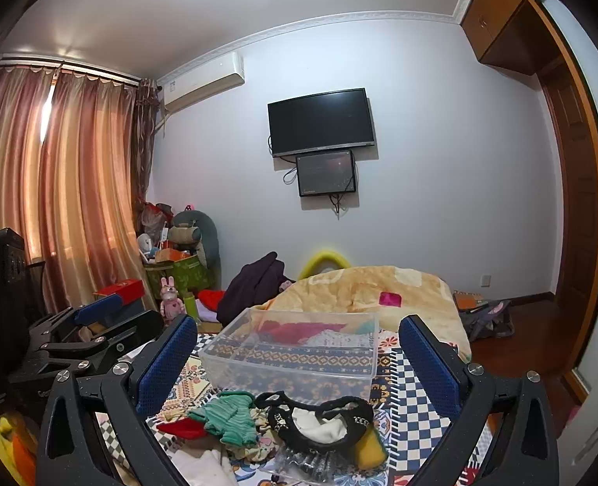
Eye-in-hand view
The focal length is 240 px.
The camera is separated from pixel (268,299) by 1022mm.
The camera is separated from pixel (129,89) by 1553mm.
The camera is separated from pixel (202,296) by 1288mm.
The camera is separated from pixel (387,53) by 1339mm.
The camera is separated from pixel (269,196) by 1799mm.
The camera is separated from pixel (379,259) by 1665mm.
